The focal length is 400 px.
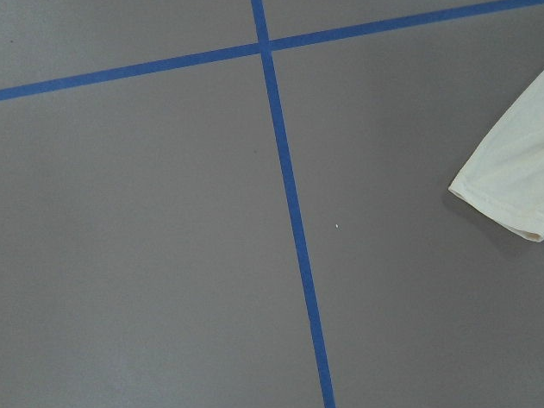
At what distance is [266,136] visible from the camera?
367 millimetres

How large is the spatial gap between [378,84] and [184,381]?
32.7 centimetres

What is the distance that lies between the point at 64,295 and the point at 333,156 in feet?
0.91

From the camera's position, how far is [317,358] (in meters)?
0.37

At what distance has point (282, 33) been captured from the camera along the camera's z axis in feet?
1.20

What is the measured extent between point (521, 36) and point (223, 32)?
27.2 centimetres

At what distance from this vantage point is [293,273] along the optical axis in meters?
0.37

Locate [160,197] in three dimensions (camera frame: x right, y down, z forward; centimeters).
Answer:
(-10.2, -0.6, 36.8)

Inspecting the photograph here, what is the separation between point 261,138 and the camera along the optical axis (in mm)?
367

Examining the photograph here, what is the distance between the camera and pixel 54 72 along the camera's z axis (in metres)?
0.37

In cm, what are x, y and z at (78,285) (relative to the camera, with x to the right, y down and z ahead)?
(-17.8, 7.5, 36.9)

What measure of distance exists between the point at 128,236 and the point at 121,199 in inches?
1.36

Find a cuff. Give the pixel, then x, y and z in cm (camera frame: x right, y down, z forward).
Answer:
(505, 185), at (21.0, -1.6, 35.9)

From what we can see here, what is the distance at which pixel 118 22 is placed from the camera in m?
0.37

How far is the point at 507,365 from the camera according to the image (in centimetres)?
36.8
